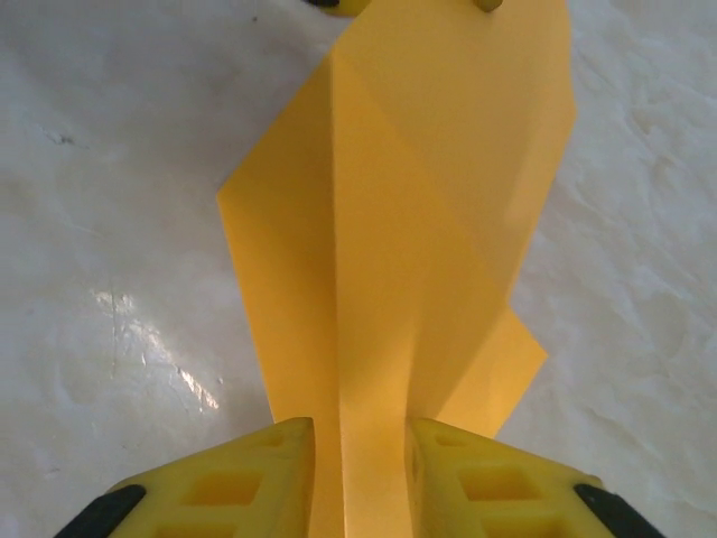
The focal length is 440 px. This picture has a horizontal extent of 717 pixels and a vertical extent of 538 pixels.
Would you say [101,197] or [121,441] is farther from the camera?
[101,197]

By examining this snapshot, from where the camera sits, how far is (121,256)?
0.124 m

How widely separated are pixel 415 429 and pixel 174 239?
8.9 centimetres

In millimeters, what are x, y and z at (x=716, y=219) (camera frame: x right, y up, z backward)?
(159, 24, -194)

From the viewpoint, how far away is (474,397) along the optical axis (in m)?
0.119

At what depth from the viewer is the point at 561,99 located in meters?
0.155

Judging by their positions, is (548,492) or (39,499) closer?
(548,492)

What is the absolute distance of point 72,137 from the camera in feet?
0.436

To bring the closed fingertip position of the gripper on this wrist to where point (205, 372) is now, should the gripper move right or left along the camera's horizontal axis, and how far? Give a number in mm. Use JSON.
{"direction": "left", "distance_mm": 42}

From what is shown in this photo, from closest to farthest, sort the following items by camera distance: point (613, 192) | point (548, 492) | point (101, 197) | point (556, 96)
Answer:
1. point (548, 492)
2. point (101, 197)
3. point (556, 96)
4. point (613, 192)

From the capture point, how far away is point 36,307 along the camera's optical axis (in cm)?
11.4

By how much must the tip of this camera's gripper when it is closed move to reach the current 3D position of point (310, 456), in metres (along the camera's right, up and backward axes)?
(-0.010, 0.000, 0.009)

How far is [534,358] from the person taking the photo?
0.474ft

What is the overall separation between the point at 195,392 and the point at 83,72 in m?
0.110

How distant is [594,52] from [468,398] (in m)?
0.193

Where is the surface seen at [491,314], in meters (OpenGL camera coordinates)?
(0.038, -0.012, -0.125)

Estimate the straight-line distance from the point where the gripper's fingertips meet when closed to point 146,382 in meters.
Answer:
0.060

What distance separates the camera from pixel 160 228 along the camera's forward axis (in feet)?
0.426

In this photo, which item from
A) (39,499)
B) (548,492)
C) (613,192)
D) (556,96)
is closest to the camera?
(548,492)

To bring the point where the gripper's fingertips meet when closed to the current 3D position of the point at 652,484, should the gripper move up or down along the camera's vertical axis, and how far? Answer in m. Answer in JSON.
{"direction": "down", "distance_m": 0.033}

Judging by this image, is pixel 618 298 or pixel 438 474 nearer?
pixel 438 474

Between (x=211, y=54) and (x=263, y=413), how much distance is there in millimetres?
125

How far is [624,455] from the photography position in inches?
5.57

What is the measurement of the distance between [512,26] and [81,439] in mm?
156

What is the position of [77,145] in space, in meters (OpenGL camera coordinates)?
(-0.085, 0.039, -0.132)

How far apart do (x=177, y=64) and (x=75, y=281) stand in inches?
3.27

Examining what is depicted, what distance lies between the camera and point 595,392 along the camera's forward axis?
14.7 cm
